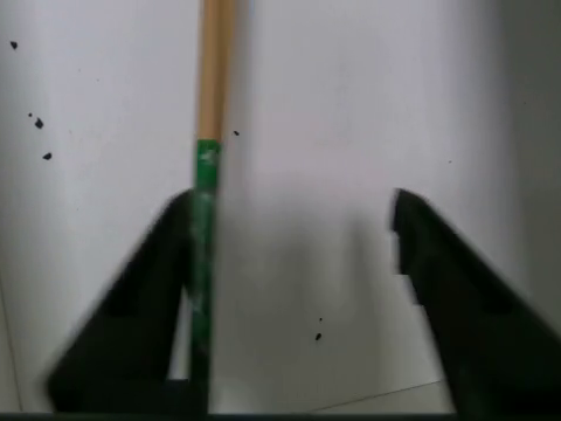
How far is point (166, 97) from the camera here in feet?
0.587

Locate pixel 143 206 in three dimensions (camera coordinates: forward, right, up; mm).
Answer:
(178, -66, 2)

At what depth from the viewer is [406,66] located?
19.7cm

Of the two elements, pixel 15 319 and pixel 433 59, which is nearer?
pixel 15 319

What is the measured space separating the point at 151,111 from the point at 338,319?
0.137 m

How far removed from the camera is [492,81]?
0.204 m

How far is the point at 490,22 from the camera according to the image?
204 mm

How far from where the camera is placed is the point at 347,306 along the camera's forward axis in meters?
0.192

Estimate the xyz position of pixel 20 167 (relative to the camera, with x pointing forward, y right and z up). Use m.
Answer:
(0.171, -0.121, 0.020)

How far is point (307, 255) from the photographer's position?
189mm

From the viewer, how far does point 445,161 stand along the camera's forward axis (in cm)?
20.0

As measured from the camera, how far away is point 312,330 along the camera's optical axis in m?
0.189

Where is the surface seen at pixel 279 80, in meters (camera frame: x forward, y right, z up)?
(0.187, -0.001, 0.064)

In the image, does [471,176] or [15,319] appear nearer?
[15,319]

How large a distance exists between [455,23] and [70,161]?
8.13 inches

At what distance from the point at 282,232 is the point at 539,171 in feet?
0.478

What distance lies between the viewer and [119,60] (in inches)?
6.92

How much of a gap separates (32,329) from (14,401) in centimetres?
3.1

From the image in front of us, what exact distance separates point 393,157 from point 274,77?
0.072 meters

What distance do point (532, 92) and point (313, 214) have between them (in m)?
0.139
